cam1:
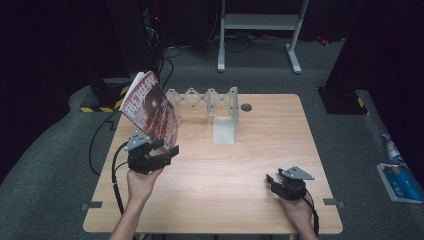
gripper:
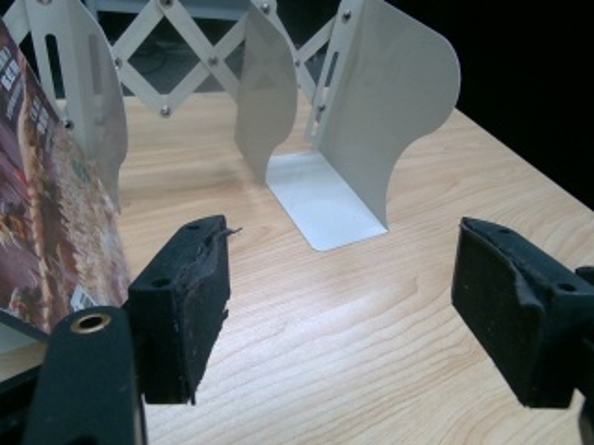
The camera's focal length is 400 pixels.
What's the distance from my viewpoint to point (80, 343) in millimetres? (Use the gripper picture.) 62
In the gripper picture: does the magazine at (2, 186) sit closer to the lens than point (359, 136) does Yes.
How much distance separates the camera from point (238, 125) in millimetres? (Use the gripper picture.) 387
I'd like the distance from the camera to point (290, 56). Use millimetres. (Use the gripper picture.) 275
